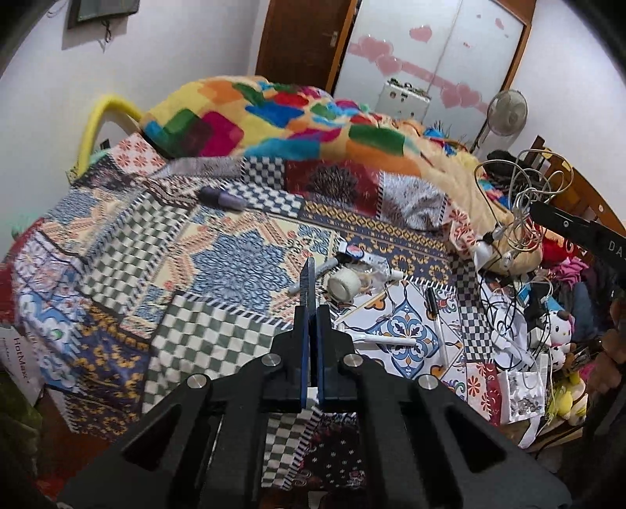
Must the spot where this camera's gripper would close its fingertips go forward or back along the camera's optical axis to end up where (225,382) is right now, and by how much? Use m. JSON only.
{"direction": "back", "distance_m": 0.063}

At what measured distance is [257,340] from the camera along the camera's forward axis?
0.806 ft

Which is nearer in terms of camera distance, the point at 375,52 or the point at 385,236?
the point at 385,236

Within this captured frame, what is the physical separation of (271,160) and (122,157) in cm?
42.3

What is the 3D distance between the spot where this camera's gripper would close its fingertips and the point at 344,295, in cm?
15.9

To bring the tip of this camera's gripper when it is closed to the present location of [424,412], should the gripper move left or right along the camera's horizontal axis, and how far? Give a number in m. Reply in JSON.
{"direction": "right", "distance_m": 0.032}

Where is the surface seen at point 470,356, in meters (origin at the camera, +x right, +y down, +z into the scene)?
(0.291, 0.193, 0.346)

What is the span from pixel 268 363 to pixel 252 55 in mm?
3017

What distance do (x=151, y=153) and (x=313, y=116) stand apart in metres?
0.50

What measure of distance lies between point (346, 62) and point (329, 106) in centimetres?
121.4

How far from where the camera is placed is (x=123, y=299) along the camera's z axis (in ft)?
0.76

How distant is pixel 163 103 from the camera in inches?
20.93

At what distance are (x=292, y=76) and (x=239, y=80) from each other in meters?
1.96

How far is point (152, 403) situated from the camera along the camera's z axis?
18.2 centimetres

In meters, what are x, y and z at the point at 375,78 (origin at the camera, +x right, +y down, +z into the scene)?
(0.512, -1.453, 1.577)

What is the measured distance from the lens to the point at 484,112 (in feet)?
5.05

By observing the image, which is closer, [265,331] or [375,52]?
[265,331]

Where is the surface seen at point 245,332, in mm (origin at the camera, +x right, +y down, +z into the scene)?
(-76, 89, 249)

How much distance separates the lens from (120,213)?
28.9 cm

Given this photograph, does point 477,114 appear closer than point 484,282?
No

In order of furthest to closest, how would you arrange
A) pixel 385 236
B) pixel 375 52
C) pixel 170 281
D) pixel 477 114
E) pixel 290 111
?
pixel 477 114 > pixel 375 52 > pixel 290 111 > pixel 385 236 > pixel 170 281

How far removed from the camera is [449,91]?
1.51m

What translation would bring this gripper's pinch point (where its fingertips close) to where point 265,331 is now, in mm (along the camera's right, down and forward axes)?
(-53, 53, 125)

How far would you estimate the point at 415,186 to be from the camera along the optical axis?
0.48m

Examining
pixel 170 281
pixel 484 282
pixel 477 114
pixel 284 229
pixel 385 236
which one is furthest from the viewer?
pixel 477 114

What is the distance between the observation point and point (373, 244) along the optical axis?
0.38m

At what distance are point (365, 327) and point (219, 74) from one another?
2.36 metres
